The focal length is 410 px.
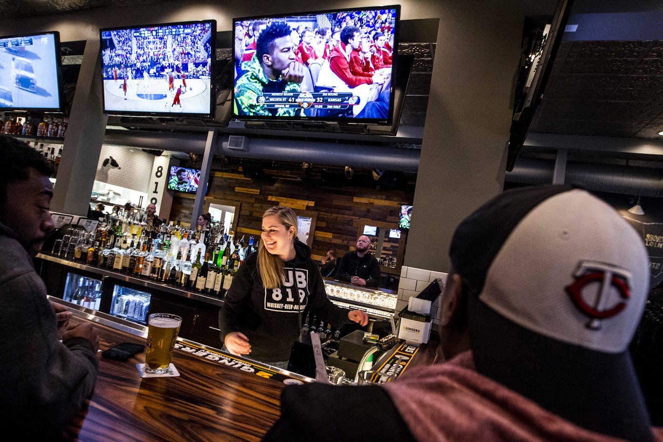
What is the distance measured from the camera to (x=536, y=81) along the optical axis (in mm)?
2115

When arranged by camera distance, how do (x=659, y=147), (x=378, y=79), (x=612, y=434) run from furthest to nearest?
(x=659, y=147), (x=378, y=79), (x=612, y=434)

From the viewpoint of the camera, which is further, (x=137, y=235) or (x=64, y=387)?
(x=137, y=235)

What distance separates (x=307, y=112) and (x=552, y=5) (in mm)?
2009

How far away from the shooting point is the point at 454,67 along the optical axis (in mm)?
3236

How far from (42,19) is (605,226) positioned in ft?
22.2

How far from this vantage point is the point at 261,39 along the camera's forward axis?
3527 millimetres

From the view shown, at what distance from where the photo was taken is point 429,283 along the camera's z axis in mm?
3066

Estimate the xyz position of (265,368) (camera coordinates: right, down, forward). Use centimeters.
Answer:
(-24, 54, 149)

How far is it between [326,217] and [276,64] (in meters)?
6.08

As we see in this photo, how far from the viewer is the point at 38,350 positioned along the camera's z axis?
0.84 m

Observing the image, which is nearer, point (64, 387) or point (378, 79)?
point (64, 387)

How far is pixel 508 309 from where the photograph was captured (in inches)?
18.1

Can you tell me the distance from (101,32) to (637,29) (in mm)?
4774

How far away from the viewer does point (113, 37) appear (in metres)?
4.12

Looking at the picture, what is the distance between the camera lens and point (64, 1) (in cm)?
473

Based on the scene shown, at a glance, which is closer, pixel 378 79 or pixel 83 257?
pixel 378 79

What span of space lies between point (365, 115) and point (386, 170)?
13.9 feet

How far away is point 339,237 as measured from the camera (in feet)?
30.6

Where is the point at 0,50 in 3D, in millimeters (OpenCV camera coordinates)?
(-3921, -2025, 4812)

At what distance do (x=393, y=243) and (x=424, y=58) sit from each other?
5.15 meters

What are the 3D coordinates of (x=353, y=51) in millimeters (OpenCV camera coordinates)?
(177, -1355, 3256)

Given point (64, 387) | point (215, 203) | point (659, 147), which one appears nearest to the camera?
point (64, 387)
